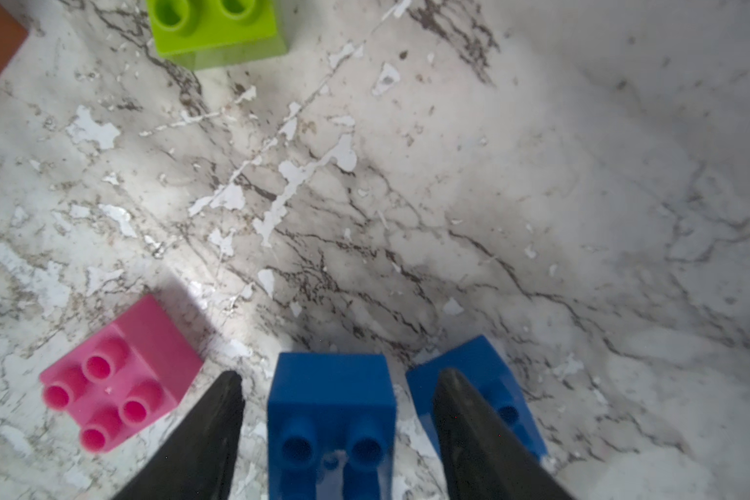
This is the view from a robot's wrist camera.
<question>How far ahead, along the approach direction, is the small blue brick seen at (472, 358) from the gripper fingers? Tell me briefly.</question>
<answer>Around 0.014 metres forward.</answer>
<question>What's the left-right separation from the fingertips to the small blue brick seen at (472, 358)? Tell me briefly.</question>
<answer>Roughly 0.046 metres to the right.</answer>
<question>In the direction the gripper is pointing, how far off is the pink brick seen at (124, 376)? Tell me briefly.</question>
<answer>0.005 metres.</answer>
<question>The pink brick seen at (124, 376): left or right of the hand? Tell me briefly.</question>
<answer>Left, that's it.</answer>
